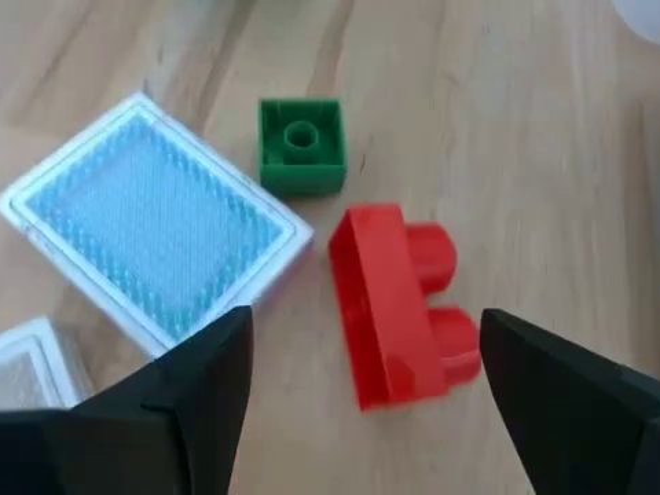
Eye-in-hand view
Give the depth of the blue-backed white-bordered card at pixel x=154, y=224 relative to the camera. No need to be exact. Use a full sentence.
In camera coordinates, the blue-backed white-bordered card at pixel x=154, y=224 has a depth of 0.15 m.

Does a 0.06 m opening suffice to grasp the small green block at pixel x=301, y=123 across its width? Write 1 for yes and 0 for no.
1

How far does the small green block at pixel x=301, y=123 lie from the point of view of this shot? No need to be exact. Use a full sentence.
Along the camera's viewing axis, the small green block at pixel x=301, y=123 is 0.17 m out.

